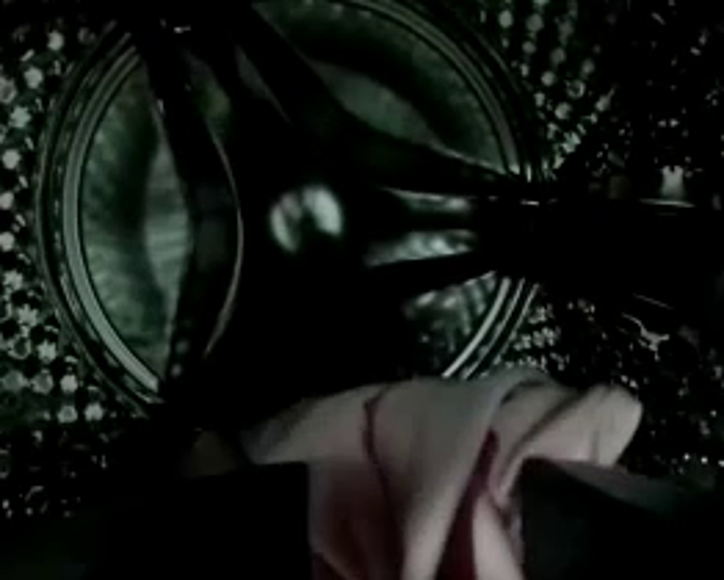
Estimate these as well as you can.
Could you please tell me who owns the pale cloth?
Sorry, the photo can't show that.
Work out how far the spot at column 559, row 59 is from the camera's viewpoint. A rough figure will do.
12 in
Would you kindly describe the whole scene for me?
The view is very dark, with a pale, folded cloth marked with reddish areas near the bottom, between dark shapes that look like gripper fingers. Behind it is a large round form with shiny rings and dark, spoke-like shapes across it. The surface around the ring is covered in small bright spots.
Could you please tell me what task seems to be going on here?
The gripper seems to be handling a piece of cloth, possibly loading it into or taking it out of a drum-like machine.
